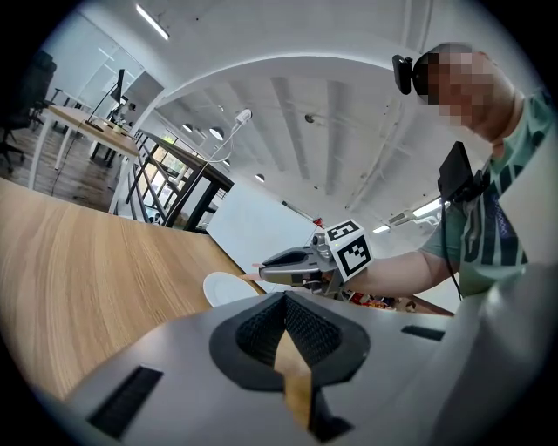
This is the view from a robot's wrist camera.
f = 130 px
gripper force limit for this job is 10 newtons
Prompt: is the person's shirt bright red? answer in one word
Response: no

Prompt: Is the surface at (212, 266) or the surface at (319, 146) the nearer one?
Response: The nearer one is the surface at (212, 266).

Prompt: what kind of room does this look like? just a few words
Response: an office or workshop space

Prompt: How far back from the lens is the surface at (187, 147)?
Response: The surface at (187, 147) sits about 5.82m away.

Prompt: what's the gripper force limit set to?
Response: the gripper force limit is 10 newtons.

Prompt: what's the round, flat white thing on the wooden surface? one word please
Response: plate

Prompt: what depth is the plate at (225, 287) at
Response: The plate at (225, 287) sits about 0.29m away.

